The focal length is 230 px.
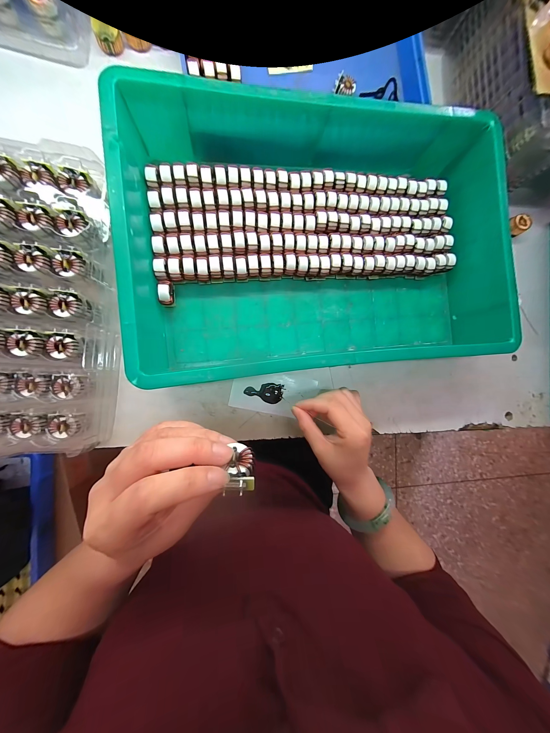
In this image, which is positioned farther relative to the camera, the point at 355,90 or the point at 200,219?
the point at 355,90

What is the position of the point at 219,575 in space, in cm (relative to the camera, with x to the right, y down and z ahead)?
(-4.4, 16.7, 18.7)

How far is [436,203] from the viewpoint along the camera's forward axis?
32.5 cm

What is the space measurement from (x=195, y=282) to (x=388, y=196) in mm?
280

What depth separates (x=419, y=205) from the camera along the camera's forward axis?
319 mm

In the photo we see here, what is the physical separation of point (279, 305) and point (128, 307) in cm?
17.1

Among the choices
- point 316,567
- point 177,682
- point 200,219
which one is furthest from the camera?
point 200,219

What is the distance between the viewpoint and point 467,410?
35.9 cm

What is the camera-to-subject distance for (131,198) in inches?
8.94

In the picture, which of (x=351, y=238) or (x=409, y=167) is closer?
(x=351, y=238)

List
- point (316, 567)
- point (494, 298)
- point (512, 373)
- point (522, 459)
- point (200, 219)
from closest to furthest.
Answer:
1. point (316, 567)
2. point (200, 219)
3. point (494, 298)
4. point (512, 373)
5. point (522, 459)

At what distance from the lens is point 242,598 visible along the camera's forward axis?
6.85 inches

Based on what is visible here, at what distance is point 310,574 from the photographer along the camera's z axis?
0.19 m

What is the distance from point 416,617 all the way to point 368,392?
224 millimetres

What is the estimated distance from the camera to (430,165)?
333mm

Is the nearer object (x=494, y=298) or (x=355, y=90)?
(x=494, y=298)

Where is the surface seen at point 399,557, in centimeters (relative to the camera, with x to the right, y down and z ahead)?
(14.8, 22.8, 27.8)

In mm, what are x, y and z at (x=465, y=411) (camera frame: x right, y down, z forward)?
(292, 69, 359)

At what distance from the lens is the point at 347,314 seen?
32.7 centimetres

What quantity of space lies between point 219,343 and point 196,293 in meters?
0.07

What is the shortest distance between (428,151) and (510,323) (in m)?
0.25

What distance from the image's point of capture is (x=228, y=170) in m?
0.28

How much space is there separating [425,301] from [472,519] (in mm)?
1518
